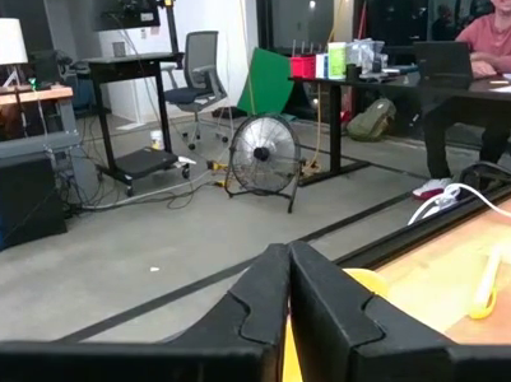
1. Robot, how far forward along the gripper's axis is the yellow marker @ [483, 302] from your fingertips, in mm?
217 mm
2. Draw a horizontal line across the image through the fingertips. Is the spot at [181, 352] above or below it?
below
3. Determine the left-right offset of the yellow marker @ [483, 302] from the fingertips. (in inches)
7.8 in to the right
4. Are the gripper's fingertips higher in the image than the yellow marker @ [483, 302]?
yes
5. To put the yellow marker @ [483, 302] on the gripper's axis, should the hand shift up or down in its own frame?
down
